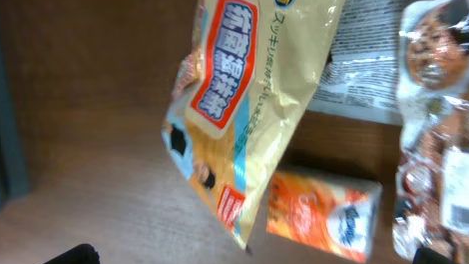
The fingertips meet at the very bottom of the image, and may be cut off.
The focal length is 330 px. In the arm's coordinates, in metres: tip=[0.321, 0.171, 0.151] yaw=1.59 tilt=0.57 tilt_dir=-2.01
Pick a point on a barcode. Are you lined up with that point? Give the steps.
Barcode: at (468, 218)
Going straight down, the gripper lands at: (365, 158)
Offset right in the picture ≈ 0.063 m
Offset up in the picture ≈ -0.022 m
Picture right, in the arm's axes = (cos(yaw), sin(yaw)) = (cos(1.59), sin(1.59)) = (-0.019, 1.000)
Picture up, in the arm's axes = (-sin(yaw), cos(yaw)) = (-1.000, -0.019)
Move = offset right × picture right + offset up × picture up = 0.063 × (-0.019, 1.000) + (-0.022) × (-1.000, -0.019) = (0.021, 0.063) m
Target = tip + move = (0.321, 0.171) + (0.021, 0.063) = (0.342, 0.234) m
Length of the move = √(0.021² + 0.063²) = 0.066 m
Lined up (within 0.02 m)? 0.066 ≥ 0.02, so no
